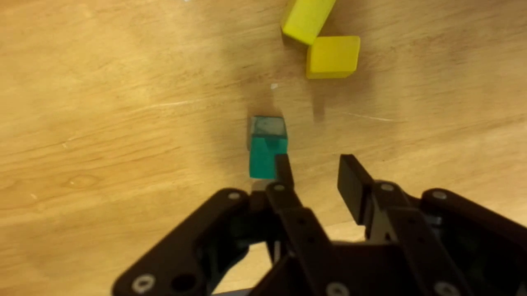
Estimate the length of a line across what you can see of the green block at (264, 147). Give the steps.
Physical size ≈ 2.3 cm
Endpoints: (250, 147), (287, 148)
Apparent size = sqrt((287 - 250)^2 + (148 - 147)^2) = 37 px
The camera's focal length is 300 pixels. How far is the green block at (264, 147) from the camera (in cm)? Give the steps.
Distance from the camera = focal length * physical size / apparent size = 300 * 2.3 / 37 = 18.6 cm
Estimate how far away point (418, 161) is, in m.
0.243
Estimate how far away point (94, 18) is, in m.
0.183
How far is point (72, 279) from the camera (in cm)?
31.5
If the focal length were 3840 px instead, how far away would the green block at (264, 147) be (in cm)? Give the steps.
Distance from the camera = focal length * physical size / apparent size = 3840 * 2.3 / 37 = 238.7 cm
